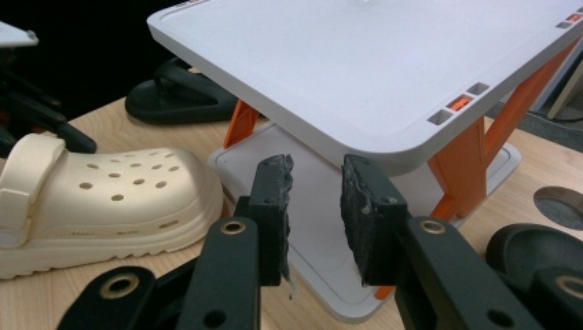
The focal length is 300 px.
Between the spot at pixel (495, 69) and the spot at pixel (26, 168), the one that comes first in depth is the spot at pixel (495, 69).
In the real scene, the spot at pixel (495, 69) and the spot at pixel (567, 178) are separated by 0.25m, point to point.
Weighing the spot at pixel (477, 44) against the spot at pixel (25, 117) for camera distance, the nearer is the spot at pixel (477, 44).
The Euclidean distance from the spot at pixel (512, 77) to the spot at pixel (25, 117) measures 0.38m.
